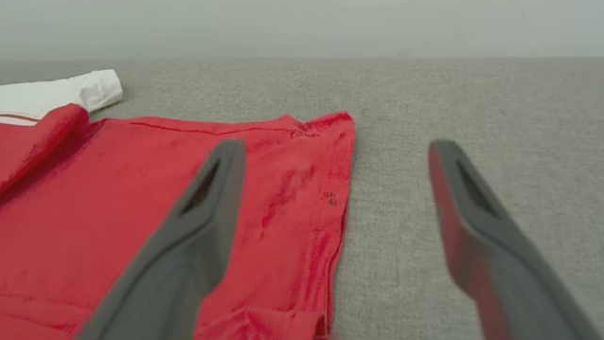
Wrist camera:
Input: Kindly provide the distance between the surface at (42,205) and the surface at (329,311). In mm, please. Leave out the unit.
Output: 201
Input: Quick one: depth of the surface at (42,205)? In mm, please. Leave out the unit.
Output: 308
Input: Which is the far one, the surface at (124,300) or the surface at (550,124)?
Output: surface at (550,124)
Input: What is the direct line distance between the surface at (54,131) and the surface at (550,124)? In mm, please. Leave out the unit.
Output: 347
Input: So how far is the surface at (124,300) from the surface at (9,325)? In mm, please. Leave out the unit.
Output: 220
